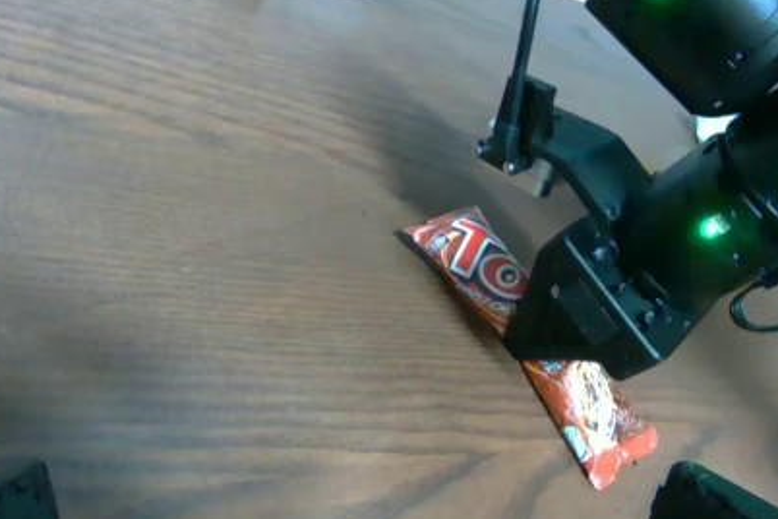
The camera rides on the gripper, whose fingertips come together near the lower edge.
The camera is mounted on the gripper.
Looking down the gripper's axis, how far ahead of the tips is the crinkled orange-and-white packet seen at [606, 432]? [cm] 19.2
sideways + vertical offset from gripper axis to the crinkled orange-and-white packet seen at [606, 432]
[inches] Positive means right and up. 5.4, -5.9
